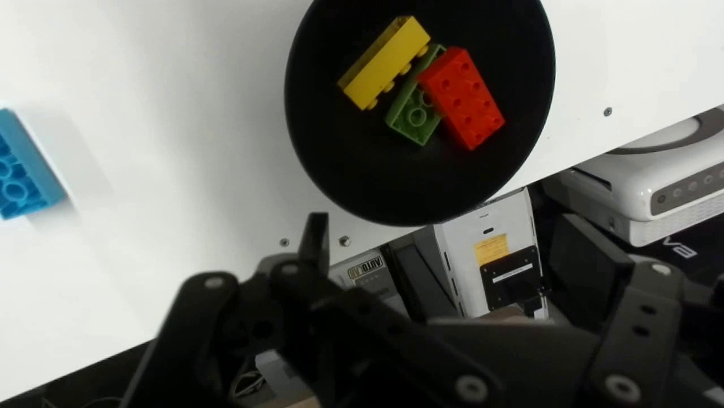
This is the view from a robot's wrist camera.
1. Which side of the blue brick located at (31, 188), left or right as the camera sees it, would you poke so that it slides farther from the green brick located at (410, 118)?
Right.
2. If you stood in front of the camera looking at it, would the blue brick located at (31, 188) be on your right?
Yes.
3. If this image loads line by line from the bottom up, which of the blue brick located at (31, 188) or the yellow brick located at (398, 44) appears on screen first?
The blue brick.
